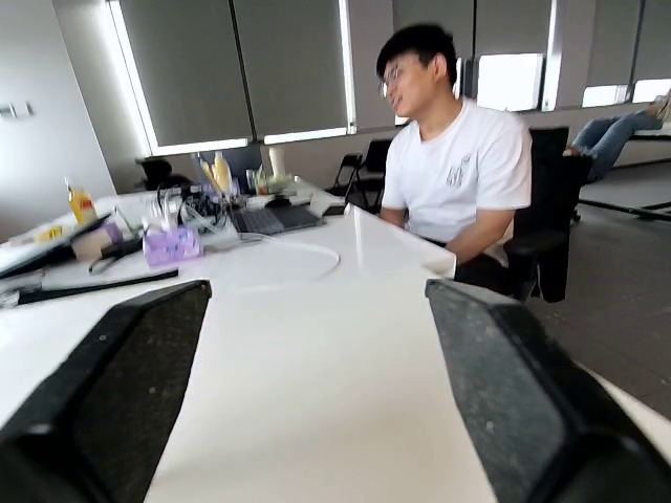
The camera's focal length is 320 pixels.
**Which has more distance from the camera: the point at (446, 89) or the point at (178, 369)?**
point at (446, 89)

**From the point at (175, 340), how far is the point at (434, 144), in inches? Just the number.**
38.7

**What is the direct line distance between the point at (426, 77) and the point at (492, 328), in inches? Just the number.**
38.9

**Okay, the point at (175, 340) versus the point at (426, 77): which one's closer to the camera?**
point at (175, 340)

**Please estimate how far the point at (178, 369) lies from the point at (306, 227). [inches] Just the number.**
31.9

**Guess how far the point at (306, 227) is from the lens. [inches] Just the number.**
34.6

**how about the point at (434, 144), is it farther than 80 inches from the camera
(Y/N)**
N.

